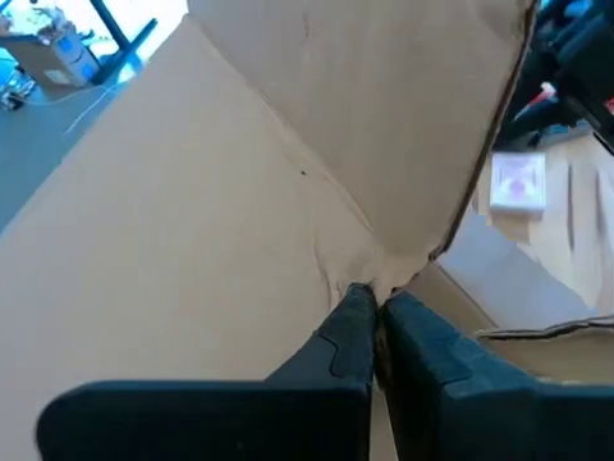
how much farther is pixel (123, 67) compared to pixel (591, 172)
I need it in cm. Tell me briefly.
About 218.9 centimetres.

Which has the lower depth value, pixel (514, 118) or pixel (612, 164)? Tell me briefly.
That would be pixel (514, 118).

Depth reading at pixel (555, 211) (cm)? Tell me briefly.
Roughly 51.2 centimetres from the viewpoint.

